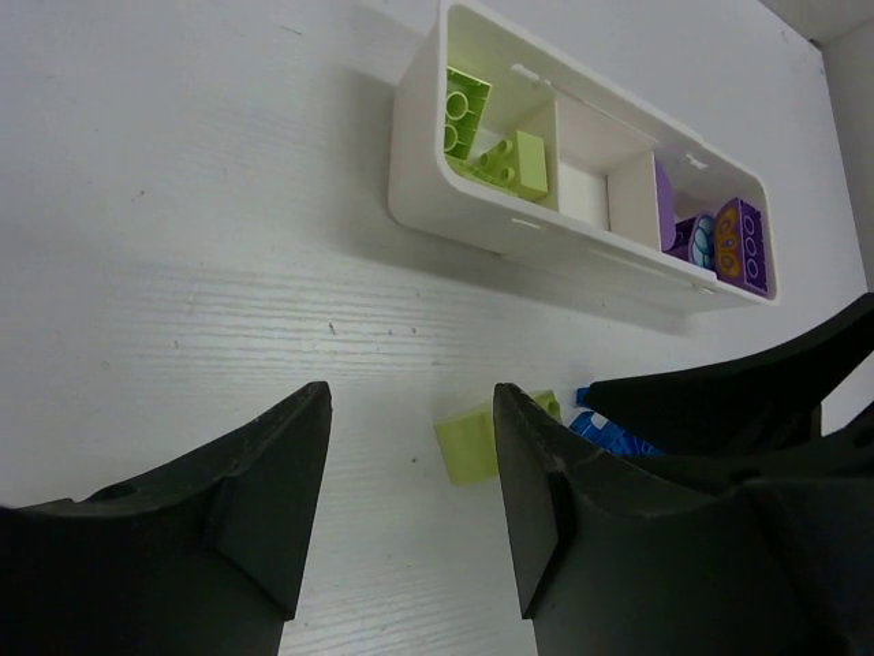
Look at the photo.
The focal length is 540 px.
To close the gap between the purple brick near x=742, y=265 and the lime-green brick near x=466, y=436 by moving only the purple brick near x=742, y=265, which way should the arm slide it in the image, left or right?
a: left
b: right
a

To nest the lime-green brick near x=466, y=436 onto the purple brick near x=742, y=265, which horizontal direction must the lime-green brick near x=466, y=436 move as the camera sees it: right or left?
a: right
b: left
a

